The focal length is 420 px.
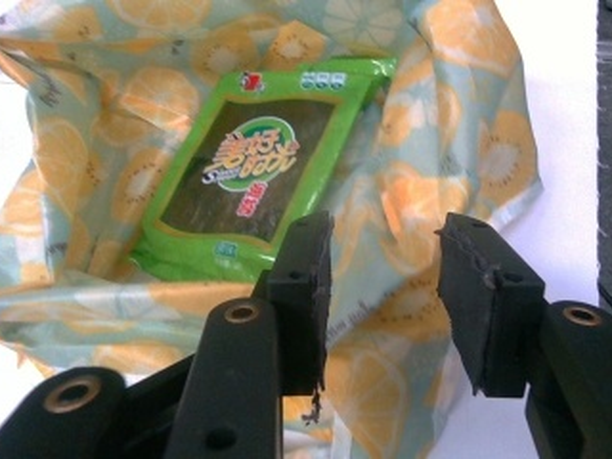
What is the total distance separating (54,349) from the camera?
0.19m

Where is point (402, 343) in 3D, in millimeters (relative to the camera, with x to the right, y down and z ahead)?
(37, 43, 155)

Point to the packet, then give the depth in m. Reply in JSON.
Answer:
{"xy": [261, 176], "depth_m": 0.222}

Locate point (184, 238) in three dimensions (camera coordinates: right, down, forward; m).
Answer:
(-0.063, 0.005, 0.224)

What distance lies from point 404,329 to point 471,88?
0.310 feet

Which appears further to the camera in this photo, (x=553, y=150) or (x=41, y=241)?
(x=553, y=150)

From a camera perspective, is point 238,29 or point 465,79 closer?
point 465,79

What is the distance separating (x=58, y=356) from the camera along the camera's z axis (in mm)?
188

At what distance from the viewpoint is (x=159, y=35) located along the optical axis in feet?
0.77

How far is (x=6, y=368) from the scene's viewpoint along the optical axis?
24.4 cm

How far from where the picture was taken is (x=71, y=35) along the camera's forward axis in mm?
220

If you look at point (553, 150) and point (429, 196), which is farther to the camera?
point (553, 150)

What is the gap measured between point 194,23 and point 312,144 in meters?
0.09

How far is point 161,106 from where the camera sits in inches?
10.36

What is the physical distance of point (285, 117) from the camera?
23.7cm

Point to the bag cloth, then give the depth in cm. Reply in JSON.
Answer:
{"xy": [385, 259], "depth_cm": 13.8}

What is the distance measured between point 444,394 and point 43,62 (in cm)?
24.8

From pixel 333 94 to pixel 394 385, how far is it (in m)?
0.15

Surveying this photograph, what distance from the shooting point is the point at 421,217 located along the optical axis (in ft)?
0.46
